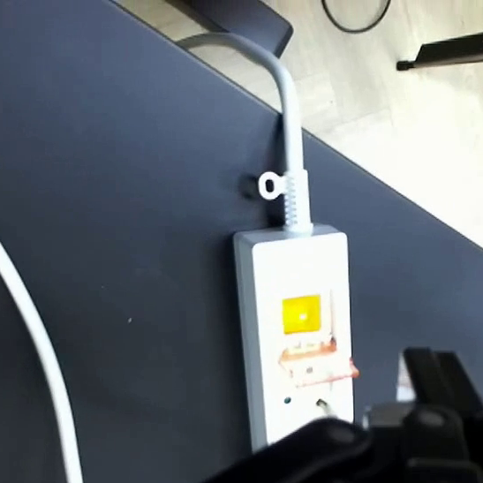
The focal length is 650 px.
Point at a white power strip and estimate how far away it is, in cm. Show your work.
Pixel: (291, 266)
Opposite edges: (243, 341), (350, 332)
Span in pixels = √((350 − 243)² + (341 − 332)²) = 107 px
True span ≈ 5.6 cm
Depth = focal length × true span ÷ span in pixels = 650 × 5.6 ÷ 107 = 34.0 cm
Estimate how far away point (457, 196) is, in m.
1.284
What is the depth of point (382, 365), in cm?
39.7
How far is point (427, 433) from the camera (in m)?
0.124
